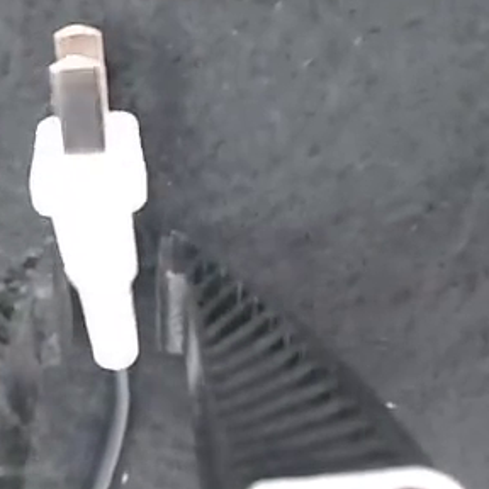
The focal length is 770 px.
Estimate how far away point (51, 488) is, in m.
0.132
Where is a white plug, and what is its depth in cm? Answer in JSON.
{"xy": [89, 174], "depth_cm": 9.9}
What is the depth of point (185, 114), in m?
0.114
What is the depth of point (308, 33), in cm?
11.1
